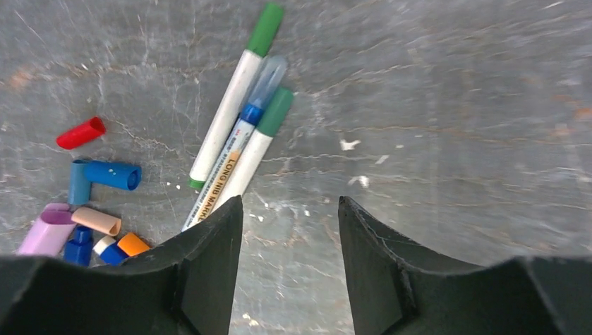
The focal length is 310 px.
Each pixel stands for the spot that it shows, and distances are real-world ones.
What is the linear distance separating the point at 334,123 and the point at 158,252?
0.443ft

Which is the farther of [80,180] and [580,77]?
[80,180]

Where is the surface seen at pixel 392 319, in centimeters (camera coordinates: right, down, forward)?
(2.2, 3.5, 6.9)

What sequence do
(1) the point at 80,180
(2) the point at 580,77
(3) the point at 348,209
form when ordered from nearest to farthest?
(3) the point at 348,209, (2) the point at 580,77, (1) the point at 80,180

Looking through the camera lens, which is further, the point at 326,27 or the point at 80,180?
the point at 80,180

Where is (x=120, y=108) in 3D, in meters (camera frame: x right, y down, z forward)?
(-0.119, -0.040, 0.205)

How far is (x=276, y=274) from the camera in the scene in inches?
8.25

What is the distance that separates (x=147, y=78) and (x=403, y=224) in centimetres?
19.2

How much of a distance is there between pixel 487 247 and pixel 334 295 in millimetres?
102

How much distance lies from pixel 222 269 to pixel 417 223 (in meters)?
0.136

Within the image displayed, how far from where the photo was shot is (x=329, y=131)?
19.1 cm

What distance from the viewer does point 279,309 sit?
213 mm

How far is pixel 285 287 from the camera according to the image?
210mm

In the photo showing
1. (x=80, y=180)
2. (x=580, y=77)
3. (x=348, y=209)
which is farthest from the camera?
(x=80, y=180)

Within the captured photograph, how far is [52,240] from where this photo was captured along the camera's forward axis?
0.208 m

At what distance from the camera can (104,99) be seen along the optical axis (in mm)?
205

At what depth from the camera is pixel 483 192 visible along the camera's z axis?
0.186m

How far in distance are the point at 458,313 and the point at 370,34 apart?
16.8 cm

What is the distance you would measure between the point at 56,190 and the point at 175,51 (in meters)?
0.136

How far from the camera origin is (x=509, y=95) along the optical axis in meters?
0.177

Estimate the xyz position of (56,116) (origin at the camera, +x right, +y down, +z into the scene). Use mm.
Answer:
(-168, -36, 211)

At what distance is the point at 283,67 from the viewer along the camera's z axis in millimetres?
182

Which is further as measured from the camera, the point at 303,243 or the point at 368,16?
the point at 303,243
